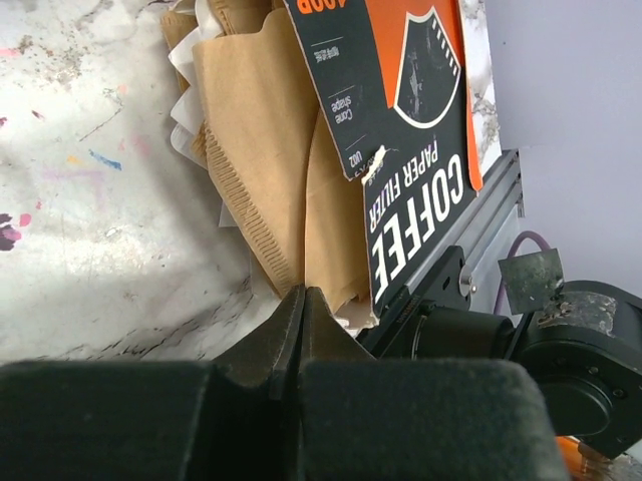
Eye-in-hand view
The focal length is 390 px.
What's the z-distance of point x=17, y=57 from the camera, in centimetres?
10.8cm
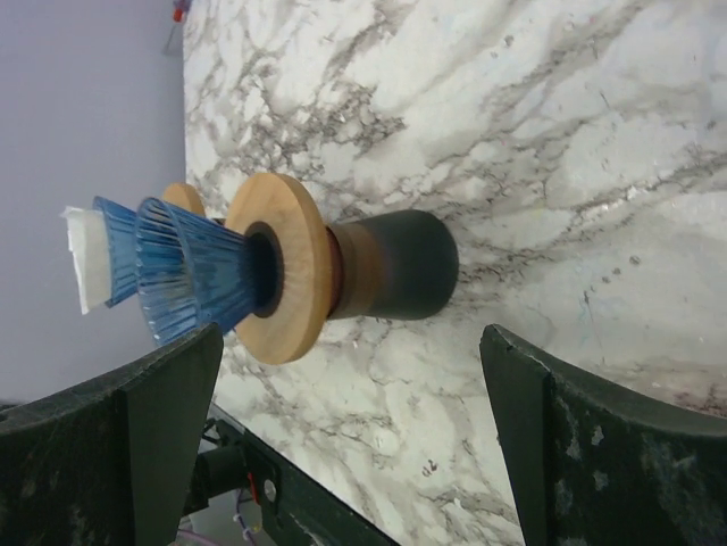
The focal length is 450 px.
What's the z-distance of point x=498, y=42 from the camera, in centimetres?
30.4cm
